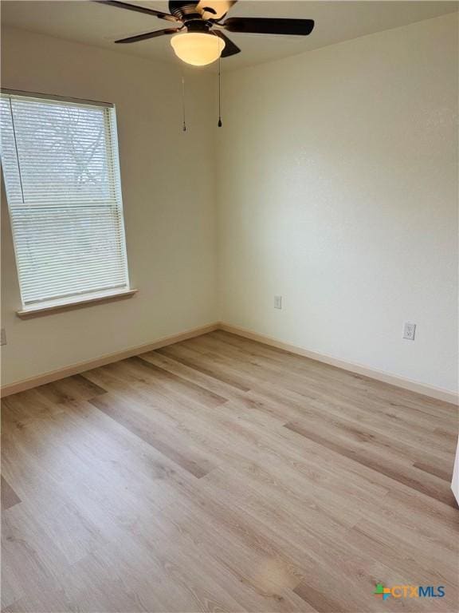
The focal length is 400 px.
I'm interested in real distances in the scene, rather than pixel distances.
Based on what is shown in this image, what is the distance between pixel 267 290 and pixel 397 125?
1.70m

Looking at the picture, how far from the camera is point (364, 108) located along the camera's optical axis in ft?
9.20

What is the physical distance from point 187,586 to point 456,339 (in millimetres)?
2191

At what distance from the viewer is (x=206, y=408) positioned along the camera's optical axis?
9.00 ft

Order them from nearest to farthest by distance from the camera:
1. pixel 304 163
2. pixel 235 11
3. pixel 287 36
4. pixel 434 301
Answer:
pixel 287 36 → pixel 235 11 → pixel 434 301 → pixel 304 163

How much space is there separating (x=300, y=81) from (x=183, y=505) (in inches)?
119

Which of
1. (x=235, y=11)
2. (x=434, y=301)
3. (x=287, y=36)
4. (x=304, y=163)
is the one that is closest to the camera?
(x=287, y=36)

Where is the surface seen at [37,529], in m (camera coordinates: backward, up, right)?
(-1.77, -0.98, -0.85)

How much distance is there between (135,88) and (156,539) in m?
3.11

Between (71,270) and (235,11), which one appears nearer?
(235,11)

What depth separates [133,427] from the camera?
254 centimetres

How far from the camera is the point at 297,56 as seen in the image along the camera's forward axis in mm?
3064

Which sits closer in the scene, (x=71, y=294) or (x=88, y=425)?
(x=88, y=425)

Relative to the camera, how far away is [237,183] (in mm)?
3781

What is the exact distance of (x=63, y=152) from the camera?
2896mm

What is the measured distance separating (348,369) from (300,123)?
2002 mm

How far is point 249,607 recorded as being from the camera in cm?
143

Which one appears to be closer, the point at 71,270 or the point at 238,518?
the point at 238,518

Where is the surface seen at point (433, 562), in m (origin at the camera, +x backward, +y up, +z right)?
(-1.59, -1.01, 0.80)

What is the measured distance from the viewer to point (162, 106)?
3385mm

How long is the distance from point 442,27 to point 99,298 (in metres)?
2.93

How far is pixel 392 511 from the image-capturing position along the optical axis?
1.85m

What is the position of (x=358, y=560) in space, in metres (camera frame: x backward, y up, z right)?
(-1.61, -1.01, 0.52)
